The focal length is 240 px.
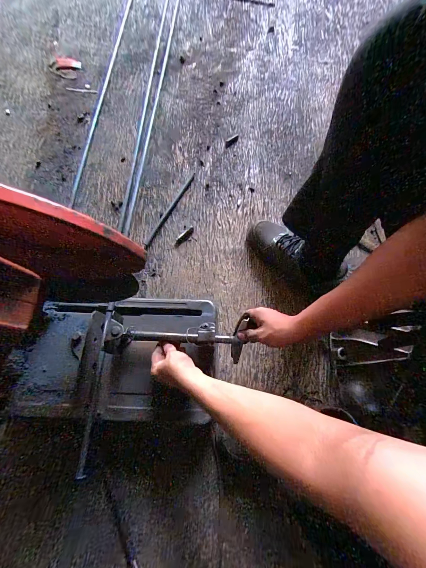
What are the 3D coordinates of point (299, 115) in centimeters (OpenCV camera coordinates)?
(29.8, -58.2, 84.2)

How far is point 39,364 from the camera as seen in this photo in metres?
0.489

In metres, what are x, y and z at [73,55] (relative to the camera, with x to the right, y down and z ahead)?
(-0.557, -0.909, 0.970)

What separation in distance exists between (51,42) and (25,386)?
1303mm

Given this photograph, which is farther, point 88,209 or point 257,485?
point 88,209

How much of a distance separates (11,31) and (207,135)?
3.267 ft

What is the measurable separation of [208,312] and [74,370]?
305 mm

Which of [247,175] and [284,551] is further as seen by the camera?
[247,175]

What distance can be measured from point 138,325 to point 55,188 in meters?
0.527

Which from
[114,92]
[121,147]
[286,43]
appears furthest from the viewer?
[286,43]

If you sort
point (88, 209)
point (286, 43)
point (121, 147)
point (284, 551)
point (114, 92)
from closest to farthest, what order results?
point (284, 551) < point (88, 209) < point (121, 147) < point (114, 92) < point (286, 43)

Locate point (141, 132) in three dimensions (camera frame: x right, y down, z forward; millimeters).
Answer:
(-244, -516, 828)

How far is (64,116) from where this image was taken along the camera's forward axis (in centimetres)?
84.0

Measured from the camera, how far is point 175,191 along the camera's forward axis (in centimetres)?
73.7

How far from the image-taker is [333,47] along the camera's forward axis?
0.994 meters

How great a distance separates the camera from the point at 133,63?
0.948 m

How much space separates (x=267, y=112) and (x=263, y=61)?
0.276 m

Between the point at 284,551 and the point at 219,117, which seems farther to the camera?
the point at 219,117

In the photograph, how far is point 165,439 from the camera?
0.455m

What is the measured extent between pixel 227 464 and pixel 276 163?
80.3 centimetres

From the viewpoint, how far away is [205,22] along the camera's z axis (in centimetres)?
105.6

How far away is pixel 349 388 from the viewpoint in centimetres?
52.8

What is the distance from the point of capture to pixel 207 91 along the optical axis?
2.882 ft
